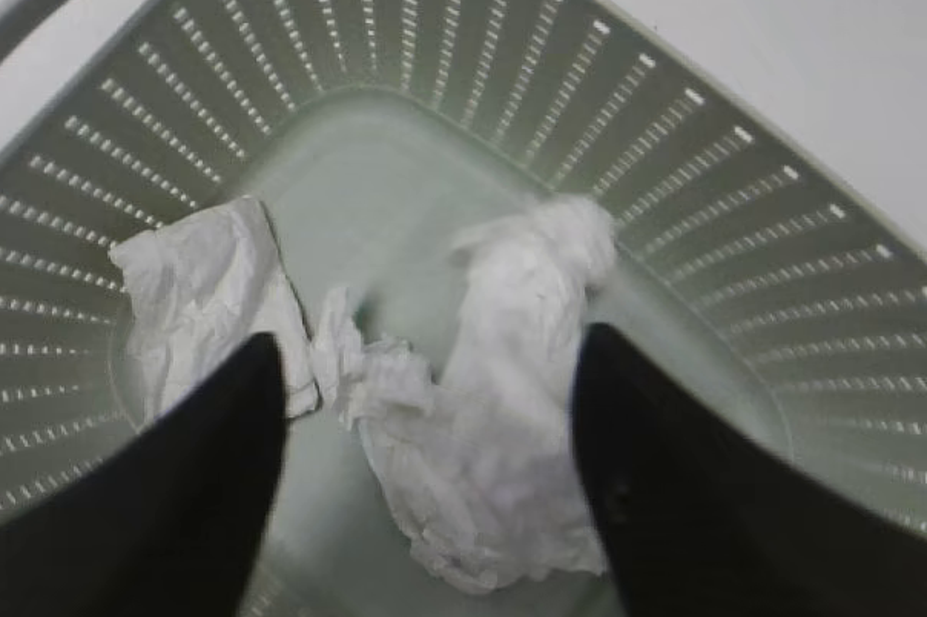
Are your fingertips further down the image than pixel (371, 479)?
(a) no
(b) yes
(a) no
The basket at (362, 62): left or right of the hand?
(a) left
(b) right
(a) left
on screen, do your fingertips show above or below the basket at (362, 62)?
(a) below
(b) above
(a) below
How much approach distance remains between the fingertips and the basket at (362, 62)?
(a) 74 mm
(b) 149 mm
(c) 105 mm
(c) 105 mm
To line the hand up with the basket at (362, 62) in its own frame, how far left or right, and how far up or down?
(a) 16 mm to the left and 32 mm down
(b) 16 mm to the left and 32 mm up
(b) 16 mm to the left and 32 mm up
